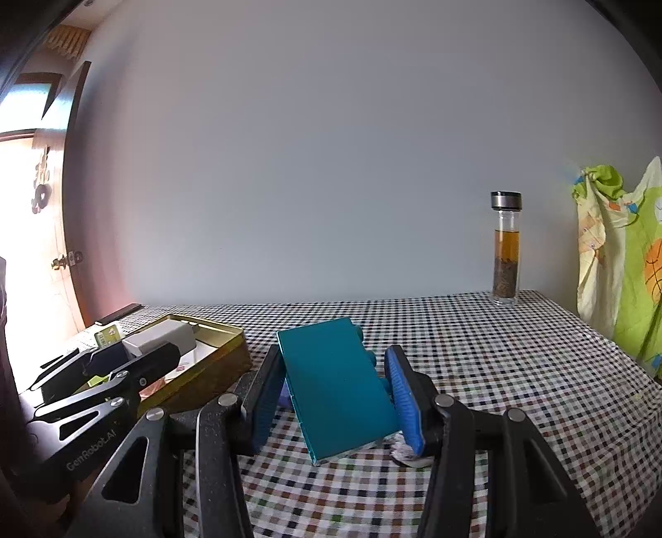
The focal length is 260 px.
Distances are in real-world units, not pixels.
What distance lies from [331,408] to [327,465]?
118 millimetres

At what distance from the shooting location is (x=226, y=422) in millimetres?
64

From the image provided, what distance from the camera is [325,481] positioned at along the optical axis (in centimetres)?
14.9

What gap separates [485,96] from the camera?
1.174 ft

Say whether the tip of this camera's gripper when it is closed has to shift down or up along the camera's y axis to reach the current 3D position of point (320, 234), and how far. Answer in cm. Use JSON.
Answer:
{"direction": "up", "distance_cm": 13.9}

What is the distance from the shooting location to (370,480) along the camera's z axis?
0.479ft

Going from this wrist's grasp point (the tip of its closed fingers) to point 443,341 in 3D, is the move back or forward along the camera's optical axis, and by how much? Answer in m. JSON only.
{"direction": "forward", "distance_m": 0.202}

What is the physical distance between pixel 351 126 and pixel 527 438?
0.53 metres

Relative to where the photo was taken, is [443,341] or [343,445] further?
[443,341]

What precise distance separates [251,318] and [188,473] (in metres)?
0.35

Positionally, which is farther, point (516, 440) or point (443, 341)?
point (443, 341)

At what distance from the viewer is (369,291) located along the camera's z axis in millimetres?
523

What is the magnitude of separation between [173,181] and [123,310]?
403mm

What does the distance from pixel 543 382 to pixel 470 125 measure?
18.82 inches

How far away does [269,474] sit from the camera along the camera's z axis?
155 mm

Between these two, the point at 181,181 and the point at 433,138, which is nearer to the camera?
the point at 433,138

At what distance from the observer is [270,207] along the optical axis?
1.667ft

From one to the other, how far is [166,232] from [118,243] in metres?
0.27

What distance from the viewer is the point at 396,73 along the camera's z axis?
14.95 inches

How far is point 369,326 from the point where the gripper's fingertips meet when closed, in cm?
28.6

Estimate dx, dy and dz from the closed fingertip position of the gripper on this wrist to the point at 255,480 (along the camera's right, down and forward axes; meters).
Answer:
(-0.062, 0.116, 0.019)

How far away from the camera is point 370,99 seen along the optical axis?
0.41 metres

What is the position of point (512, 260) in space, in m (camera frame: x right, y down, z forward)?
(0.332, -0.045, 0.387)

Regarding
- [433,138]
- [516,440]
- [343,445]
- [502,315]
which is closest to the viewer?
[516,440]

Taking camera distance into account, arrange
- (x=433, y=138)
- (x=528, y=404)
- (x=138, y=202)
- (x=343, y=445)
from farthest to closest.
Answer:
(x=138, y=202) > (x=433, y=138) > (x=528, y=404) > (x=343, y=445)

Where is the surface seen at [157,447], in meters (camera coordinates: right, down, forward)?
(-0.050, 0.046, 0.047)

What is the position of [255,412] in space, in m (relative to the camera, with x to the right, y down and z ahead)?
(-0.025, 0.040, 0.070)
